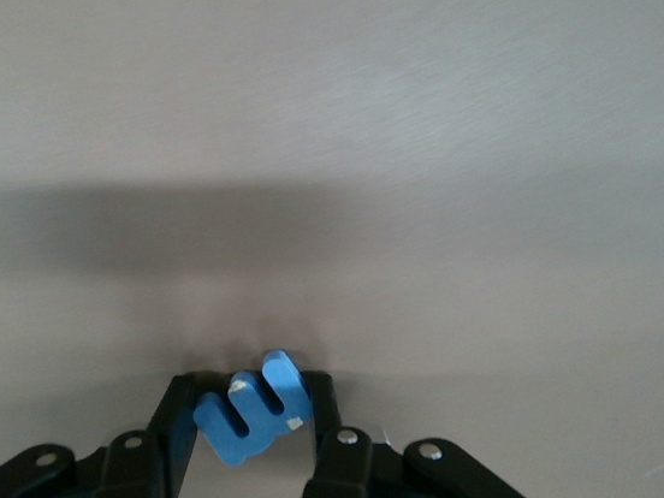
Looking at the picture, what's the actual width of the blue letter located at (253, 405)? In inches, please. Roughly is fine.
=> roughly 1 inch
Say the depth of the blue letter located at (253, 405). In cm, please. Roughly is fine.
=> Its depth is about 14 centimeters.
